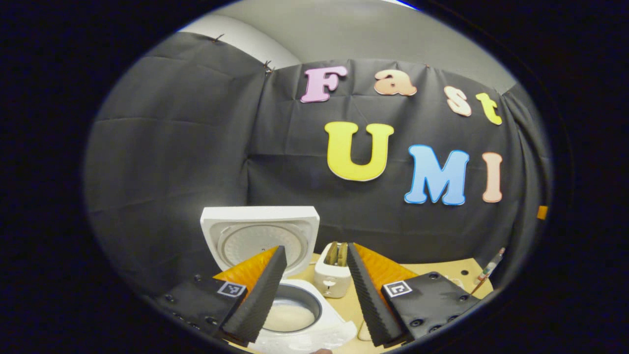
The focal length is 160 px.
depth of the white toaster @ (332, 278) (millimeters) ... 429
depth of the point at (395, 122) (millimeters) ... 716
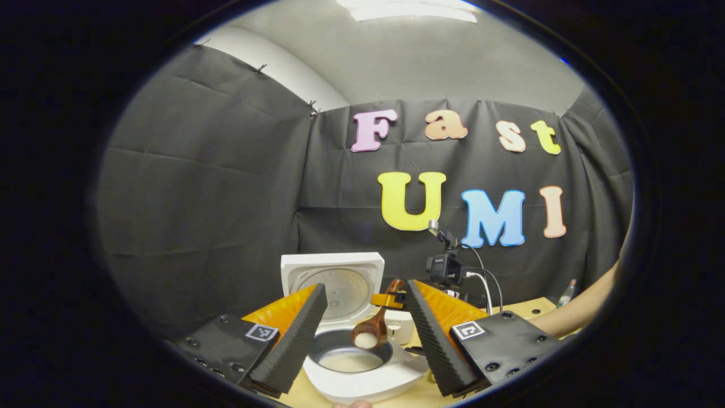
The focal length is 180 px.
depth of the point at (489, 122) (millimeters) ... 818
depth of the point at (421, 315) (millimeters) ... 97
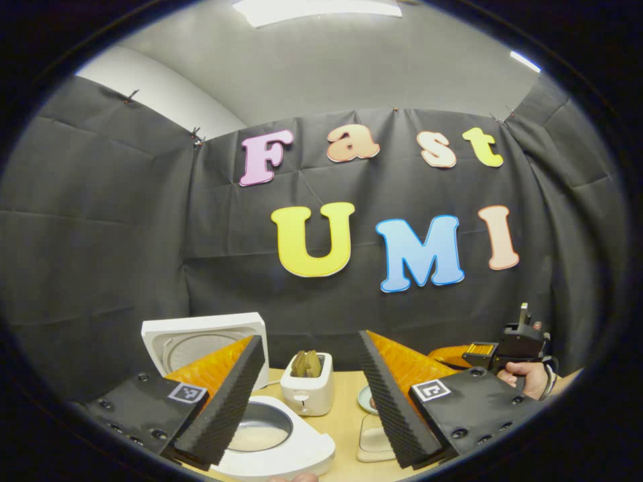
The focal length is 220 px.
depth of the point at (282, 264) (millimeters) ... 918
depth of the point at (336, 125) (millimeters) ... 1018
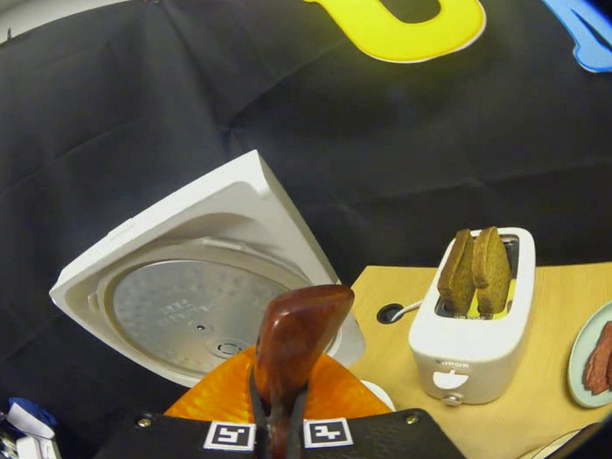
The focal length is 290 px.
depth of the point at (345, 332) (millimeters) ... 197
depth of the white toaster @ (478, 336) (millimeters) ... 209
